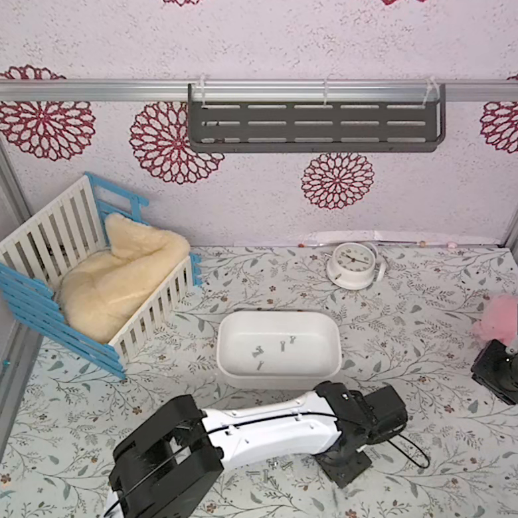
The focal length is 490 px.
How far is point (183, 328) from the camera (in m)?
1.092
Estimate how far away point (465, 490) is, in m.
0.863
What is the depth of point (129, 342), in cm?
99.2
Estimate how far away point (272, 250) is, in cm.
123.7
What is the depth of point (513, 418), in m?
0.952
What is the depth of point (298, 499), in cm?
85.3
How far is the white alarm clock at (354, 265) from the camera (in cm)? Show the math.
Edges: (325, 265), (384, 265)
Actual span ~ 13.7 cm
Span in pixels = 384 - 325 = 59 px
Depth = focal length * actual span / span in pixels = 490 * 13.7 / 59 = 113.8 cm
